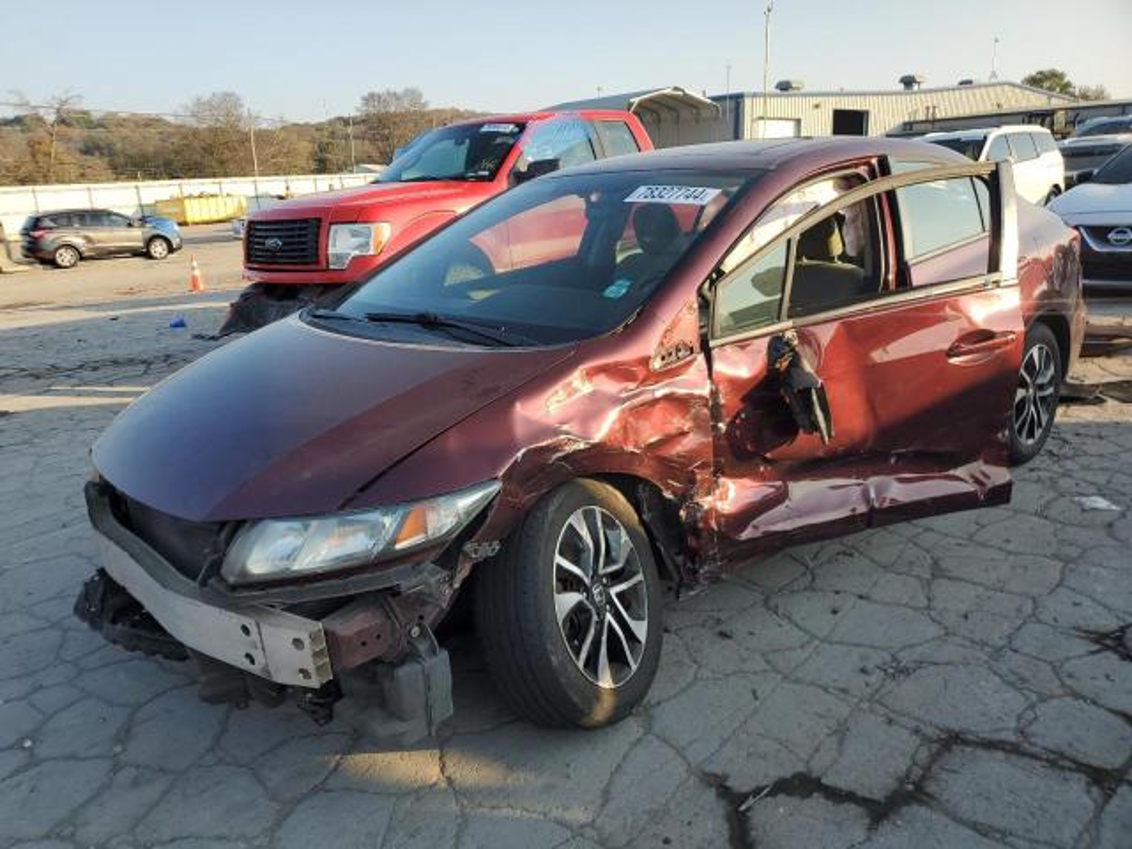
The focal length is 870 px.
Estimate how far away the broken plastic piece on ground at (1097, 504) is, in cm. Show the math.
Endpoints: (1076, 503), (1117, 505)
Real span ≈ 19.2 cm
Apparent span = √((1117 - 1076)² + (505 - 503)²) = 41 px
Distance = focal length · real span / apparent span = 870 · 19.2 / 41 = 407.4 cm
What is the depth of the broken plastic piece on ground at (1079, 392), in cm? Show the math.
Endpoints: (1060, 396), (1104, 397)
Real span ≈ 28.6 cm
Apparent span = √((1104 - 1060)² + (397 - 396)²) = 44 px
Distance = focal length · real span / apparent span = 870 · 28.6 / 44 = 565.5 cm
